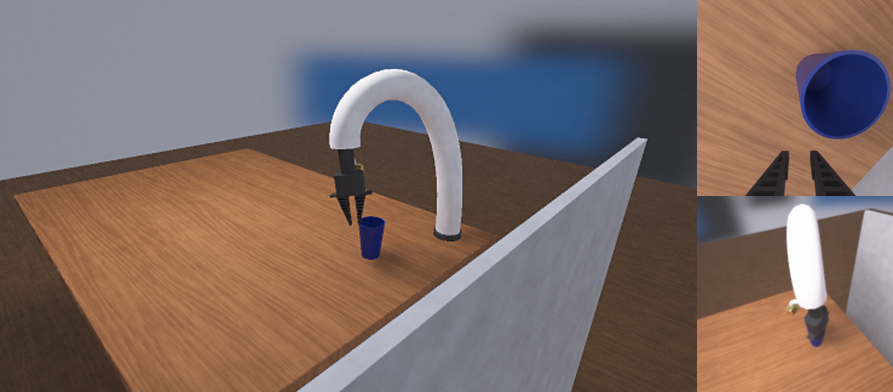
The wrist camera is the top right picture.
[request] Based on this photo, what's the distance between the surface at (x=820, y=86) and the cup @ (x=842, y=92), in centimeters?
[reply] 4
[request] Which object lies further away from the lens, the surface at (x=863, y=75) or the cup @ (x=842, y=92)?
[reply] cup @ (x=842, y=92)
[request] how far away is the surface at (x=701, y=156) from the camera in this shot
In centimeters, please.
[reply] 26
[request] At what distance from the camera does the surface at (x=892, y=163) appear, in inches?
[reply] 24
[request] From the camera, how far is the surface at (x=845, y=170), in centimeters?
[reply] 31
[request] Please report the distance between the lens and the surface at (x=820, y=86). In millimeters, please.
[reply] 245
